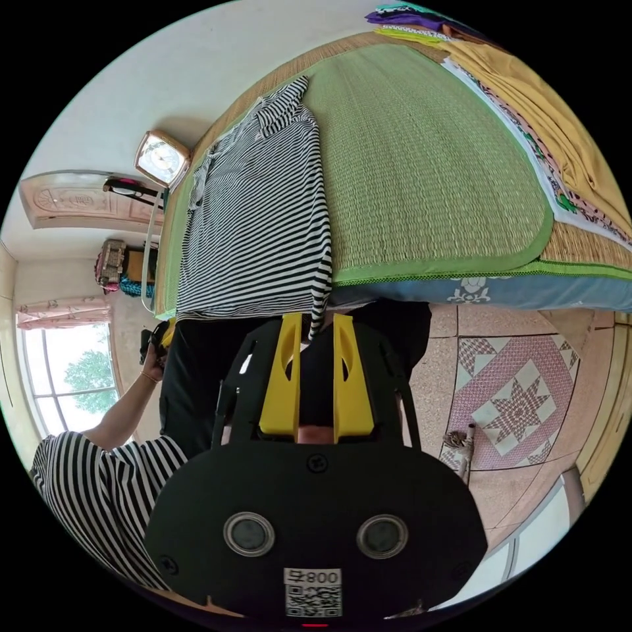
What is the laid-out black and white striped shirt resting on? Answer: It is resting on a green-edged woven mat on the bed.
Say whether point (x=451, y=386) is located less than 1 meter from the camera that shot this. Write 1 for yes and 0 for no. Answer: 1
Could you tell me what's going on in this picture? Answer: A person in a striped top is beside a bed covered with a woven mat, where a striped shirt is laid out and other clothes are piled, seen from behind a black gripper with yellow jaws.
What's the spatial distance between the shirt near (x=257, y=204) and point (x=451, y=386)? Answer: 0.833 meters
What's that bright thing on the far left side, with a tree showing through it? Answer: It is a window.
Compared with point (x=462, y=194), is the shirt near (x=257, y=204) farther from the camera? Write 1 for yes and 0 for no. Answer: 1
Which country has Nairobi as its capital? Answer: Kenya
